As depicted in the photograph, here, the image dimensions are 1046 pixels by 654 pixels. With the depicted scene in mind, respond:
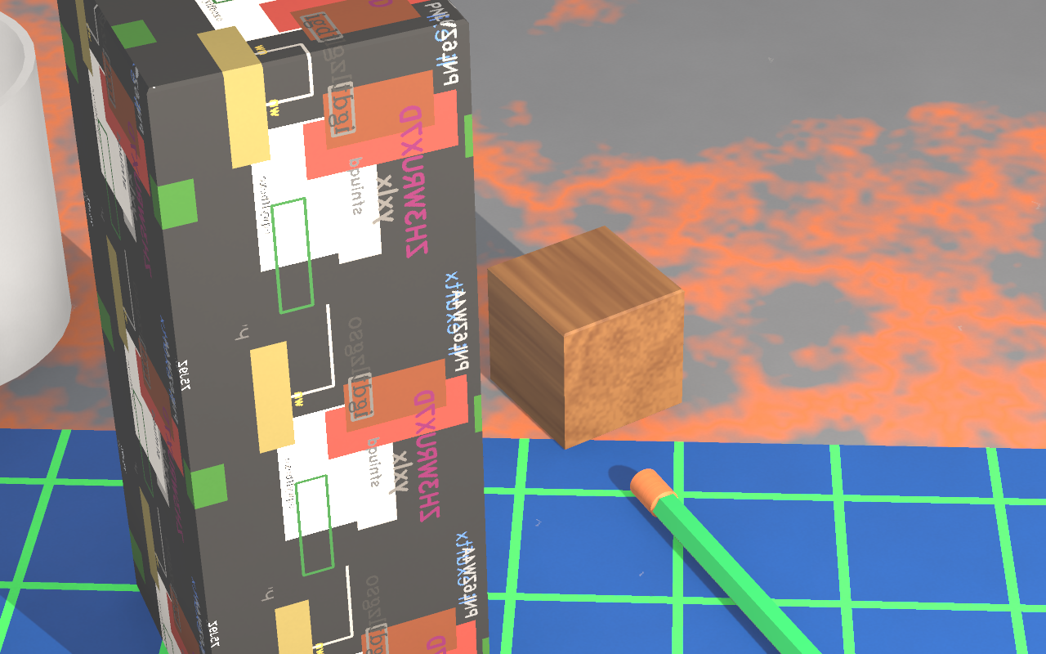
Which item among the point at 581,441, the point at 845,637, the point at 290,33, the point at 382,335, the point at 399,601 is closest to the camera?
the point at 290,33

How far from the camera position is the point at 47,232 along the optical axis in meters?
0.75

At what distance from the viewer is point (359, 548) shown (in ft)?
1.97

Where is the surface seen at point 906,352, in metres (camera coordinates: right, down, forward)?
(0.113, 0.008, 0.760)

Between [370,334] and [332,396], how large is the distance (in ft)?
0.06

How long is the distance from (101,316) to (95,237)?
0.03 metres

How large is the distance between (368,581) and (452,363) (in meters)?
0.06

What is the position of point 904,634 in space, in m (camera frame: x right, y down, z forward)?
(0.098, 0.079, 0.660)

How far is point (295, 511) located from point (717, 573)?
0.14 meters

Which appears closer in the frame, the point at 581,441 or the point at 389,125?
the point at 389,125

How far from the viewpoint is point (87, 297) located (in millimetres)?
791

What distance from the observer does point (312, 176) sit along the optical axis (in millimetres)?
538

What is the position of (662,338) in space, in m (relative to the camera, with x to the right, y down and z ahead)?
(0.039, 0.003, 0.723)

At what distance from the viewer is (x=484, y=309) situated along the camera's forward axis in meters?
0.78

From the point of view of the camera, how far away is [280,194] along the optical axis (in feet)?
1.76

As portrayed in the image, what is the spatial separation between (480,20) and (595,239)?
0.21 m

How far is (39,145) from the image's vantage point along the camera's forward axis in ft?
2.43

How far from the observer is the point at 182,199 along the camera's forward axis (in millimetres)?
528

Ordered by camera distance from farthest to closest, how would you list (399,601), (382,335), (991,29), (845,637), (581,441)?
(991,29)
(581,441)
(845,637)
(399,601)
(382,335)

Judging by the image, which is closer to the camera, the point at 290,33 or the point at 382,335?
the point at 290,33

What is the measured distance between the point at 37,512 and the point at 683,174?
9.89 inches

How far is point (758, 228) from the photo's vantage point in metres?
0.82

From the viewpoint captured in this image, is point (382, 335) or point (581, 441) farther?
point (581, 441)
